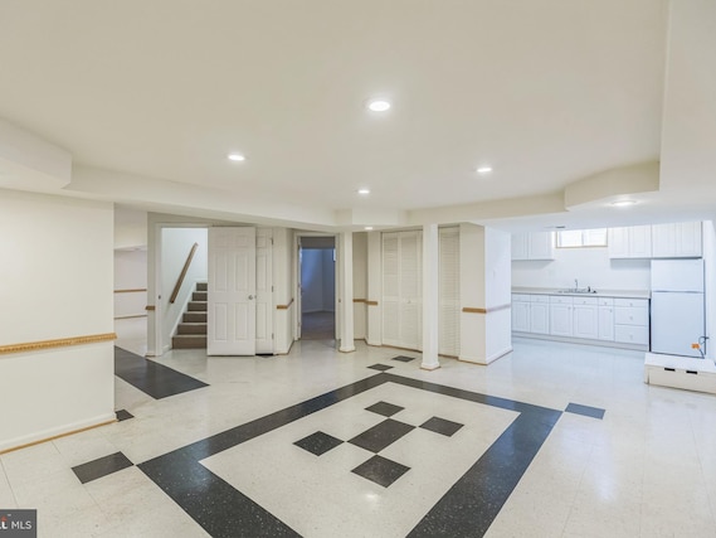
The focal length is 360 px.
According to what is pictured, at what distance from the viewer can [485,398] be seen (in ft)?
12.5

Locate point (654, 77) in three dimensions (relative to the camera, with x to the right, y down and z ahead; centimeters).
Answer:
(124, -80, 152)

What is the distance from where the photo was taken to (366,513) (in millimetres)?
2029

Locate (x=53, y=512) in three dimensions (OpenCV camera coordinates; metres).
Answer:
(-1.74, 1.39, 2.02)

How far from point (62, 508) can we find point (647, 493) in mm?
3504

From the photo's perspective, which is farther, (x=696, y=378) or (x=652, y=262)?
(x=652, y=262)

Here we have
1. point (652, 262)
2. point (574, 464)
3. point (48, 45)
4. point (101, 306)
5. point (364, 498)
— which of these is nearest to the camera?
point (48, 45)

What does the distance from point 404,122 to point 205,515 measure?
8.12ft

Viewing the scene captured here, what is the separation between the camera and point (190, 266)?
689 centimetres

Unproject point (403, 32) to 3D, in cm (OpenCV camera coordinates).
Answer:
(16, -82, 125)

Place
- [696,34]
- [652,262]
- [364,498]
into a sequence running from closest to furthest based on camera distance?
[696,34] → [364,498] → [652,262]

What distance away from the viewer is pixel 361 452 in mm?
2687

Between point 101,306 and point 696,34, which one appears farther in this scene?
point 101,306

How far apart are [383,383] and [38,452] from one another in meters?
3.19

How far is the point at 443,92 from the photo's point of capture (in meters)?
1.68

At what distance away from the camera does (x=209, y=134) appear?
221 centimetres

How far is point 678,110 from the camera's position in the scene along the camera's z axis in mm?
1422

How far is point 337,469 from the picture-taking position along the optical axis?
247 cm

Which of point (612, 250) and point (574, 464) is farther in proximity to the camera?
point (612, 250)

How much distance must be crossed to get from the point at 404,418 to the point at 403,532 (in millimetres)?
1439

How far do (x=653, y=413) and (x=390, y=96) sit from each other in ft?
12.6

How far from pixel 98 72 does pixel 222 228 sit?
422cm

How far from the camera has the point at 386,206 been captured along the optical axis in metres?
4.75
